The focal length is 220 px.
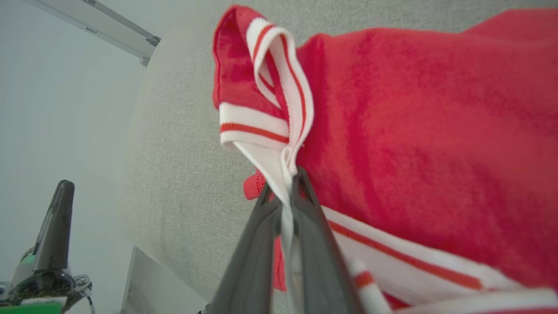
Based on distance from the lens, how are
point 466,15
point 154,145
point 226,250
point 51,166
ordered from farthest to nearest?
point 51,166, point 154,145, point 226,250, point 466,15

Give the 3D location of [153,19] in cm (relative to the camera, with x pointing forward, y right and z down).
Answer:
(87.8, -51.8, -57.7)

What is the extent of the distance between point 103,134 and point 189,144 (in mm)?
861

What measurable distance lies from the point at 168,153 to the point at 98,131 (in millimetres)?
832

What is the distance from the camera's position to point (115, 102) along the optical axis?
0.982m

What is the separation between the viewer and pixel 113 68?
95.6cm

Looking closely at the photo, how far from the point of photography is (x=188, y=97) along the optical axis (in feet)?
1.003

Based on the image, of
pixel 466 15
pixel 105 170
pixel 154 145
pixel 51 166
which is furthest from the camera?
pixel 105 170

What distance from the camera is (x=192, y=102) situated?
29.5cm

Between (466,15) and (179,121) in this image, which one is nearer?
(466,15)

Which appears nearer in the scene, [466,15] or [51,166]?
[466,15]

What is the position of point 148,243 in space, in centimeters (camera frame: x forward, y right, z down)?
(30.7, -18.6, 12.6)

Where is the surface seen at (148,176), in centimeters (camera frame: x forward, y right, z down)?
(32.9, -19.8, 3.1)

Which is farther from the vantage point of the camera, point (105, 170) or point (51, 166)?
point (105, 170)

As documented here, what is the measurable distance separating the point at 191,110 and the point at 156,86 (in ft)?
0.520

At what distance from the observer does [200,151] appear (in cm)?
25.9

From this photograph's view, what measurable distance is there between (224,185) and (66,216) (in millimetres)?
157

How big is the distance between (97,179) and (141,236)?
2.321 ft

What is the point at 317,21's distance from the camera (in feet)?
0.660

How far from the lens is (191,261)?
247mm

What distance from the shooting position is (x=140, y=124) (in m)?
0.390

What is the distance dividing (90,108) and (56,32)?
12.23 inches

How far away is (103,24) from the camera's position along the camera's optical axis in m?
0.890
